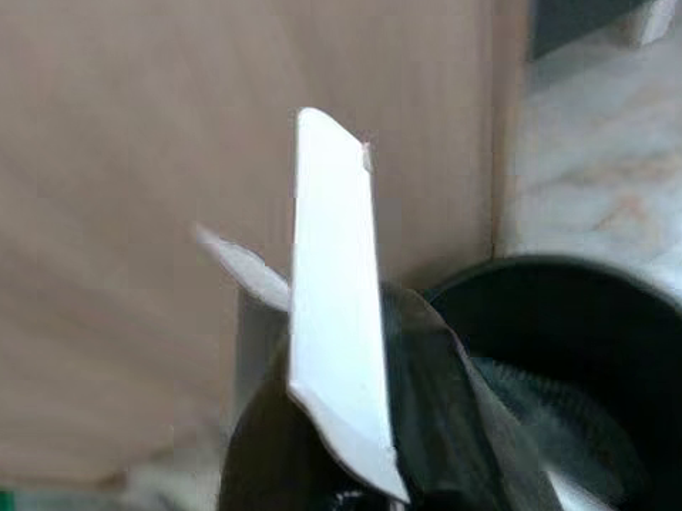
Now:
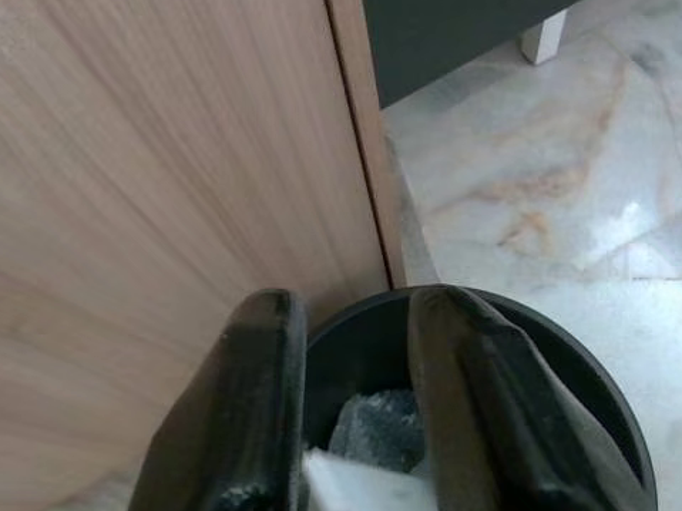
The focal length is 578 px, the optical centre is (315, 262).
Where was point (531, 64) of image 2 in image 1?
[634, 47]
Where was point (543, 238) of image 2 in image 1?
[642, 223]
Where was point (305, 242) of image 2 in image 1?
[423, 200]
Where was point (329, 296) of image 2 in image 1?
[433, 262]
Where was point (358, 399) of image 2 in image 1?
hidden
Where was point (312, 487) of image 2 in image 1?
hidden
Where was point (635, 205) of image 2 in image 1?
out of view
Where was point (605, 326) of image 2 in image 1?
out of view
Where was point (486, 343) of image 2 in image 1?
on the gripper
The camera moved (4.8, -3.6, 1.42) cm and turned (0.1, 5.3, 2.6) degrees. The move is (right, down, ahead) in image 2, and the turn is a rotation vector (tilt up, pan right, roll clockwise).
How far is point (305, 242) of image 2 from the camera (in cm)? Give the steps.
Match in image 1: (423, 200)
Lens distortion: small
Corrected for the turn = (423, 200) rotated by (-0.1, -5.3, -2.6) degrees = (366, 198)
Disparity in x = 366 - 305 = 61 px
Pixels from centre = 366 - 315 = 51 px
Depth = (focal length · move right - pixels from centre · move ahead) / disparity = (578 · 4.8 - 51 · 1.42) / 61 = (2774.4 - 72.42) / 61 = 2701.98 / 61 = 44.3 cm
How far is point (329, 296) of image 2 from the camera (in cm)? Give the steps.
Match in image 1: (433, 262)
Lens distortion: small
Corrected for the turn = (433, 262) rotated by (-0.1, -5.3, -2.6) degrees = (378, 259)
Disparity in x = 378 - 329 = 49 px
Pixels from centre = 378 - 315 = 63 px
Depth = (focal length · move right - pixels from centre · move ahead) / disparity = (578 · 4.8 - 63 · 1.42) / 49 = (2774.4 - 89.46) / 49 = 2684.94 / 49 = 54.8 cm
